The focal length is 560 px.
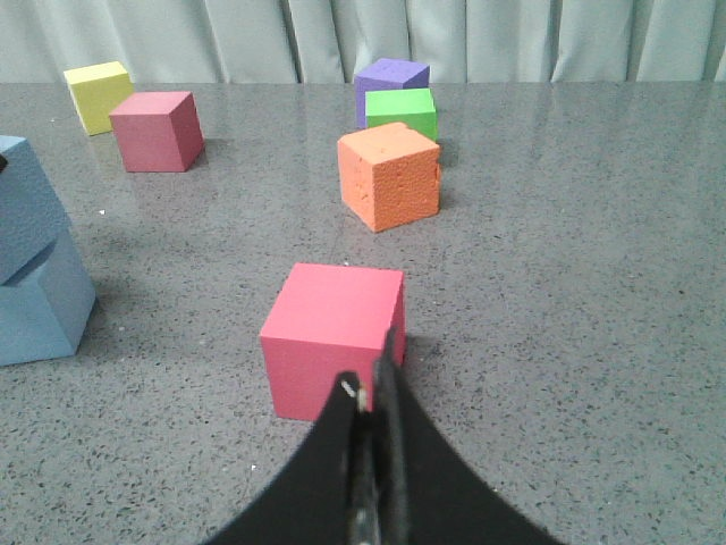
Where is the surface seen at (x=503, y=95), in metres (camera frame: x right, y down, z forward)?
(0.173, -0.196, 0.675)

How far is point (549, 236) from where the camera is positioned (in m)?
0.427

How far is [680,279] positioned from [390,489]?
36.7cm

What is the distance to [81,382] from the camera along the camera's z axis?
33.2cm

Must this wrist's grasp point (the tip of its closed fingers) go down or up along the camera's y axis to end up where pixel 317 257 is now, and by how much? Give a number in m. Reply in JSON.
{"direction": "up", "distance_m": 0.034}

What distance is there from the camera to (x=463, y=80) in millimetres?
722

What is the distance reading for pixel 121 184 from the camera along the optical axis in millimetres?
540

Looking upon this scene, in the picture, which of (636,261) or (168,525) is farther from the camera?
(636,261)

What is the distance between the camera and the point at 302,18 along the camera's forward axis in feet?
2.308

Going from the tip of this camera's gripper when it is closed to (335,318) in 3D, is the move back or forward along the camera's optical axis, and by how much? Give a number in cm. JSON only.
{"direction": "forward", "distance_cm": 15.8}

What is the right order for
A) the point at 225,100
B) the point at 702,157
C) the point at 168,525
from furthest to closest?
the point at 225,100
the point at 702,157
the point at 168,525

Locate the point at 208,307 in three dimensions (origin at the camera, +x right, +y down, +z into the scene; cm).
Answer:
(-10.3, 3.3, 38.2)

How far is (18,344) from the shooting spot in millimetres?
339

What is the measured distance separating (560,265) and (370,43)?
43.9 centimetres

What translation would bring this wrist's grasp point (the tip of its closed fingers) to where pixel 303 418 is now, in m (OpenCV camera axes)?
(-0.033, 0.053, 0.182)

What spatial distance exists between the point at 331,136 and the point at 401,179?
20.2 centimetres

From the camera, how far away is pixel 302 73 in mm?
750

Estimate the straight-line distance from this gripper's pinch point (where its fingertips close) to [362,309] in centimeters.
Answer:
16.3

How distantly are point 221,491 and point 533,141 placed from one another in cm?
44.8

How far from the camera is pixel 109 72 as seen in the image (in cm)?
63.6

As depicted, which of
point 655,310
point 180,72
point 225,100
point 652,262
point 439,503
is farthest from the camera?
point 180,72

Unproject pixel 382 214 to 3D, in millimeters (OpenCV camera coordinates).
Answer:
(18, -36, 439)

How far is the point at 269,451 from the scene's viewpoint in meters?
0.285

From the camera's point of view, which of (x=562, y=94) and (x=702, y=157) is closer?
(x=702, y=157)

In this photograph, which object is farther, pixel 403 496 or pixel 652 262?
pixel 652 262

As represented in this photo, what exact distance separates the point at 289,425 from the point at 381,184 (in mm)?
199

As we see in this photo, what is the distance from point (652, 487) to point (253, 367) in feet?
0.705
